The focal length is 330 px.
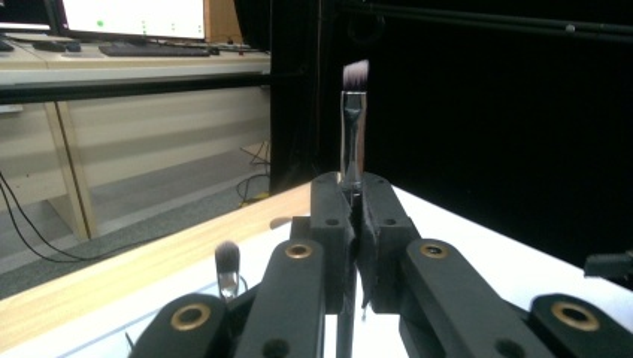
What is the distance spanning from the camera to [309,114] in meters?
1.500

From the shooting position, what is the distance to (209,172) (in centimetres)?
207.3

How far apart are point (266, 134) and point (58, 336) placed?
5.683 feet

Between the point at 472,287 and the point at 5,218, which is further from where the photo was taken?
the point at 5,218

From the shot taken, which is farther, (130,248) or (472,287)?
(130,248)

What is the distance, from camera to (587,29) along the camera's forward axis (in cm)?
86.4

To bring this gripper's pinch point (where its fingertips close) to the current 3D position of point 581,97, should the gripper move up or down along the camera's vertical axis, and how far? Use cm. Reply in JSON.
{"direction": "up", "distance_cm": 23.8}

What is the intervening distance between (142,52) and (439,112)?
1.206 meters

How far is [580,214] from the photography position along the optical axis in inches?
38.66

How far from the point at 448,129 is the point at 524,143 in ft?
0.816

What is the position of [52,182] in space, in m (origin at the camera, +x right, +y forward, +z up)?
(-0.977, 1.188, -0.014)

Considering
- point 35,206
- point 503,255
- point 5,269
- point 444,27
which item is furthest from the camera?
point 35,206

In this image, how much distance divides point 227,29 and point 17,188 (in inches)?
59.30

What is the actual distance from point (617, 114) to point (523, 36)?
0.331 meters

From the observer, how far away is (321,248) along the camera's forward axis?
0.071 metres

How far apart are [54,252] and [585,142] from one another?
1.910 metres

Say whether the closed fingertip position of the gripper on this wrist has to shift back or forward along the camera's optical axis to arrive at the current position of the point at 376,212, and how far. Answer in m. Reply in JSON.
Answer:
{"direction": "back", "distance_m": 0.032}

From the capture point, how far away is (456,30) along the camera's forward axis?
42.76 inches

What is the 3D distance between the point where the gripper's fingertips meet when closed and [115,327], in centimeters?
31.9

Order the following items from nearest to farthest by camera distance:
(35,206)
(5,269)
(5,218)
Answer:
(5,269), (5,218), (35,206)

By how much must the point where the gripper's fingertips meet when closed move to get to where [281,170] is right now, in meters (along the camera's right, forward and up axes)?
(-0.182, 1.454, 0.047)

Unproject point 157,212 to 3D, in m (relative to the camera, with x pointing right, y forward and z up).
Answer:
(-0.804, 1.627, -0.169)

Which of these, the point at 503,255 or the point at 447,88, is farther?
the point at 447,88

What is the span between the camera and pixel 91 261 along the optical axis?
127.7 centimetres

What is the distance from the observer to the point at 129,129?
1.334 m

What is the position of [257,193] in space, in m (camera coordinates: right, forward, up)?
(-0.358, 1.948, -0.085)

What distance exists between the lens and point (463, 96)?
1116 millimetres
